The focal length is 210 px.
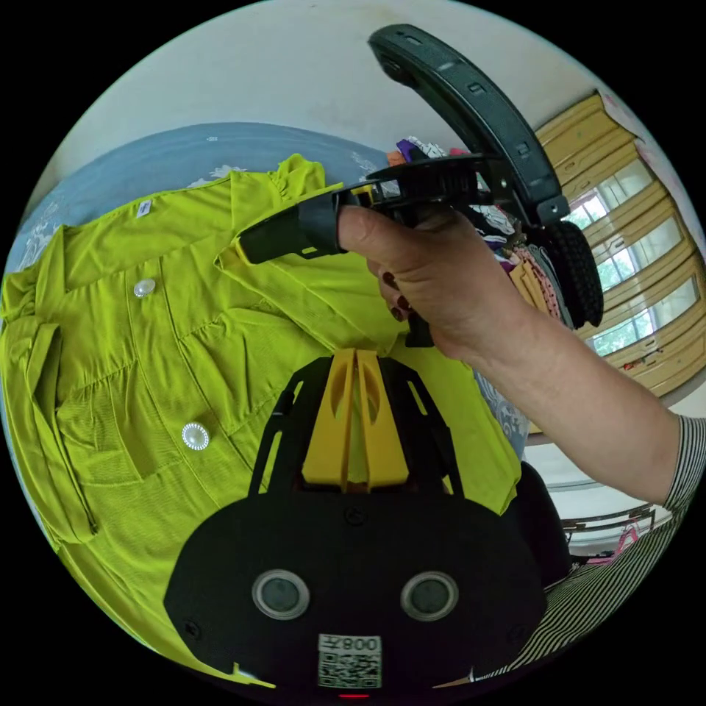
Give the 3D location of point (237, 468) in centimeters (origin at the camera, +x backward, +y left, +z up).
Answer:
(-16.7, 11.7, -10.8)

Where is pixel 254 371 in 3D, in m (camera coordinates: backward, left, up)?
(-0.207, 0.110, -0.014)

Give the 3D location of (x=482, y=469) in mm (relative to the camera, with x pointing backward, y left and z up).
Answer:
(-314, -240, -209)

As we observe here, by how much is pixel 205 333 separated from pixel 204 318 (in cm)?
1.9

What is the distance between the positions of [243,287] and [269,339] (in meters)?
0.077

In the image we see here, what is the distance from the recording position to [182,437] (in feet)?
0.495

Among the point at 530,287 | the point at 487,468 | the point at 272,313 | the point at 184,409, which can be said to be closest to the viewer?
the point at 184,409

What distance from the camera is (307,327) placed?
0.240 metres

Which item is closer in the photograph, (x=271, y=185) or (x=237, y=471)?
(x=237, y=471)

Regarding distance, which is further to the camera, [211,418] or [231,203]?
[231,203]

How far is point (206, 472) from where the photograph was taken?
15.1 cm

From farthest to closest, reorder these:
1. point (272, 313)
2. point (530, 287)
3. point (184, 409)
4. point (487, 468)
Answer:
point (530, 287) → point (487, 468) → point (272, 313) → point (184, 409)

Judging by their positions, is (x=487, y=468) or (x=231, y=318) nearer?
(x=231, y=318)

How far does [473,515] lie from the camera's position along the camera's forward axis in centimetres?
4.4

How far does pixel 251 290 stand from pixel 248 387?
118 millimetres

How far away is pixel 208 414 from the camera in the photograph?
0.172 meters

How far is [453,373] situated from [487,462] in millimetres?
197

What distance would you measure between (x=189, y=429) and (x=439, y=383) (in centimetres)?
33.4

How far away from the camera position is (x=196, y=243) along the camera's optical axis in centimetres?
20.2

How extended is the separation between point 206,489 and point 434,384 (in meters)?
0.322

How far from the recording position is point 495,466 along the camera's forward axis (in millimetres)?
335

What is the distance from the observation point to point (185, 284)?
0.189m

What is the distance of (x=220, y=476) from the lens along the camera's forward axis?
0.514 feet
